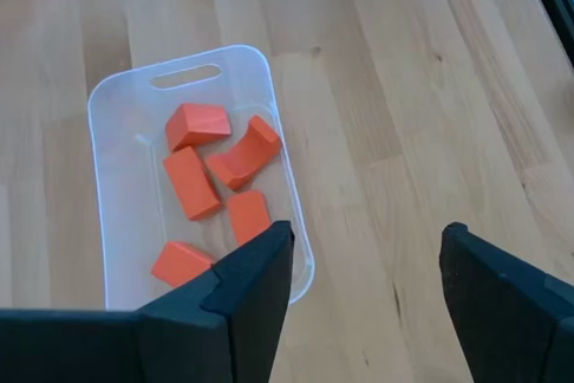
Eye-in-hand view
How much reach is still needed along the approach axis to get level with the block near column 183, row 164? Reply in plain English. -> To be level with the block near column 183, row 164, the gripper must still advance 22.4 cm.
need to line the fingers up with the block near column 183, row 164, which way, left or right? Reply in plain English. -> Compared with the jaws, the block near column 183, row 164 is off to the left.
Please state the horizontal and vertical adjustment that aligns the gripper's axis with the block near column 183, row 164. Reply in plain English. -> To center the block near column 183, row 164 on the tool axis, the gripper moves 14.1 cm left and 5.4 cm down.
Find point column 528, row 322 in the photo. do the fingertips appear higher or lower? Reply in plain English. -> The fingertips are higher in the photo.
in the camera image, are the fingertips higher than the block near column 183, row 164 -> No.
